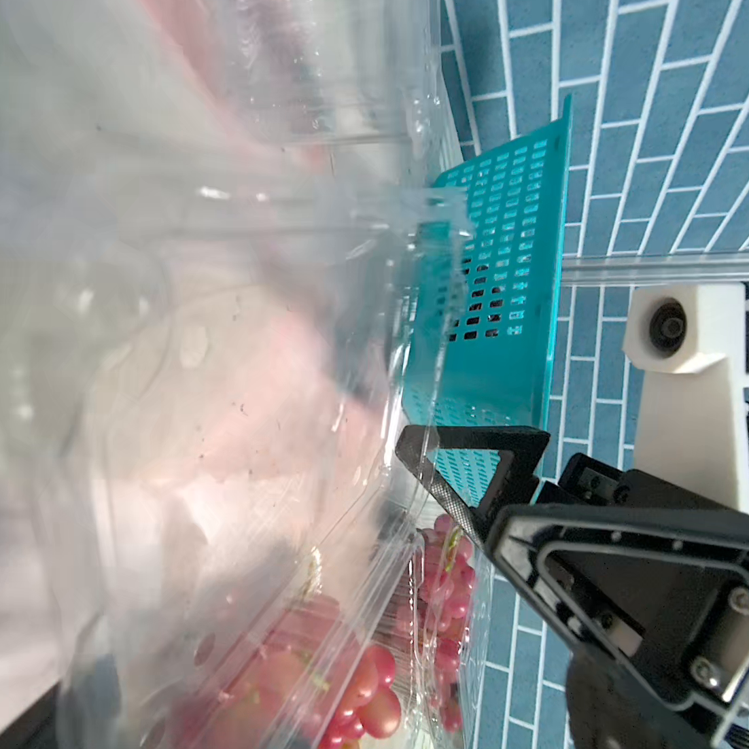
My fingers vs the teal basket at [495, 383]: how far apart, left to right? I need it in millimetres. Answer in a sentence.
Measured left/right from the fingertips, the teal basket sits 89 millimetres right.

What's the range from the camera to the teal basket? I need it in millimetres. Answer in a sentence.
Looking through the camera, the teal basket is about 269 millimetres away.

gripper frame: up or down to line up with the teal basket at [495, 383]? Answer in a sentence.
In the gripper's frame, the vertical direction toward the teal basket at [495, 383] is down.

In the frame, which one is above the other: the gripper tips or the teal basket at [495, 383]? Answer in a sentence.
The teal basket at [495, 383] appears above the gripper tips in the frame.

